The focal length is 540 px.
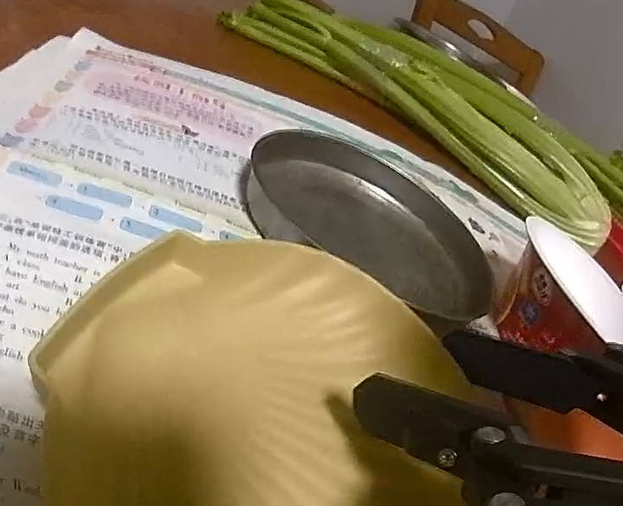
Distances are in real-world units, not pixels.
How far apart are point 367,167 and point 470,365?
166 mm

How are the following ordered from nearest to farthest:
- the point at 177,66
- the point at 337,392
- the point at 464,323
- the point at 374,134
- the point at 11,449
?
the point at 11,449 → the point at 337,392 → the point at 464,323 → the point at 177,66 → the point at 374,134

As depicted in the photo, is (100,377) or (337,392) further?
(337,392)

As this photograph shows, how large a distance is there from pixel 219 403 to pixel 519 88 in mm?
1497

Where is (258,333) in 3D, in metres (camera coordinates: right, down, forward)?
(-0.017, 0.026, 0.174)

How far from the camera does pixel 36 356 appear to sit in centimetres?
11.2

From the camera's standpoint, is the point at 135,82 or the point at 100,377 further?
the point at 135,82

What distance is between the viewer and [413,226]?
32.0cm

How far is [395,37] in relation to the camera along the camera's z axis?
597mm

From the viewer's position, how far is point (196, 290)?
170 millimetres

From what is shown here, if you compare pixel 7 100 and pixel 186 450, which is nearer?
pixel 186 450

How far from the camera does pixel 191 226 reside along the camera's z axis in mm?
217

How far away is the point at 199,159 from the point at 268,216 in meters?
0.065

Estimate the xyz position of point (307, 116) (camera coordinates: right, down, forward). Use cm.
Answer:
(0.1, -9.8, 38.0)

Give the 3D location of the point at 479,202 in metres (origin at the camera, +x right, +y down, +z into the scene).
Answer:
(0.138, -0.046, 0.426)

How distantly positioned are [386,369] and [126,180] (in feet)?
0.439

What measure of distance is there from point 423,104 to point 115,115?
0.294 metres

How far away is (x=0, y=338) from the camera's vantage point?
0.450 ft

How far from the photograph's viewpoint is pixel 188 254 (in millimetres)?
171

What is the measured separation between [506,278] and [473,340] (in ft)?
0.561

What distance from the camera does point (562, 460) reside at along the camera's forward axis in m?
0.107

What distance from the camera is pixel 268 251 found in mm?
188

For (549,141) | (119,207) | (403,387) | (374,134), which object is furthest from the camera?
(549,141)
